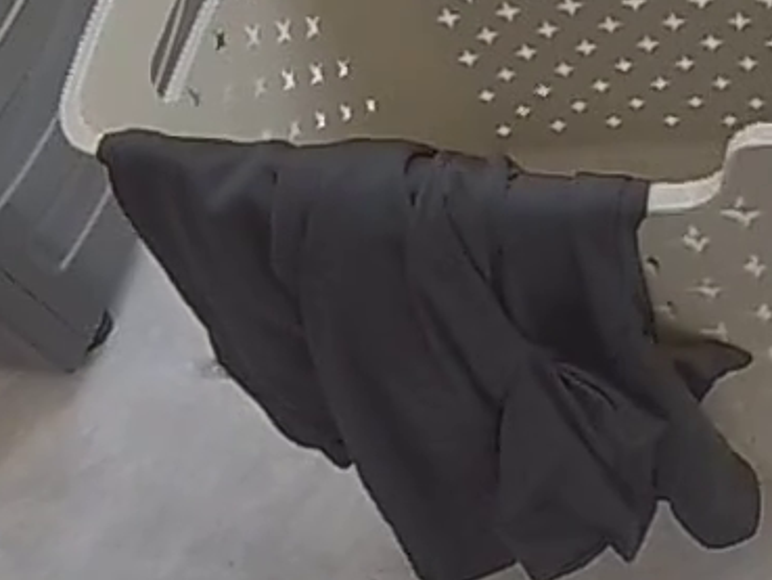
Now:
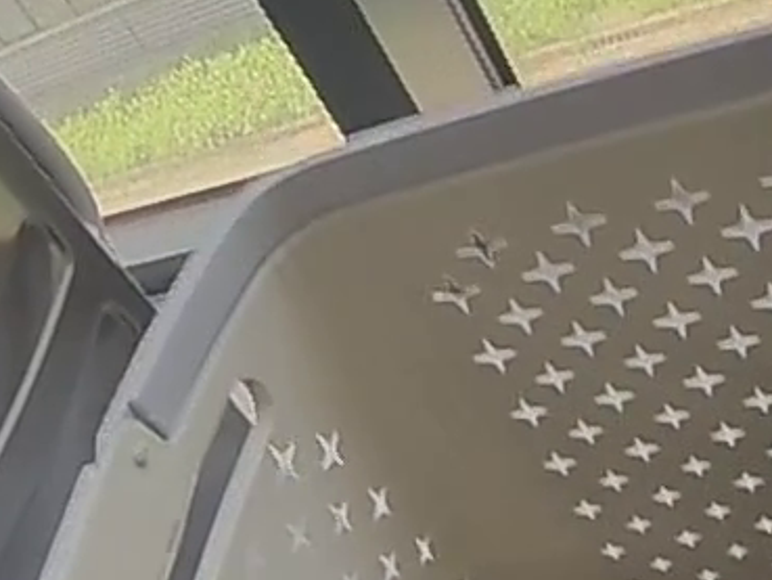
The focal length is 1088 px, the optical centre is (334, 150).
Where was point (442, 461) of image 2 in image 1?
[359, 2]
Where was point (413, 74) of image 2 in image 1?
out of view
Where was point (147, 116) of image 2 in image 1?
out of view
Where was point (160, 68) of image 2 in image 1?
out of view
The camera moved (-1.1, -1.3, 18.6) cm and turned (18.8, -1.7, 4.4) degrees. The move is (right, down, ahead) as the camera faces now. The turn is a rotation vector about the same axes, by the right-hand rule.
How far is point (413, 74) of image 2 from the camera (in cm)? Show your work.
In image 1: out of view, so can't triangulate
Depth ≈ 77.3 cm
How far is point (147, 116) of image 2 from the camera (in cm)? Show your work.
In image 1: out of view, so can't triangulate
Depth ≈ 102.5 cm
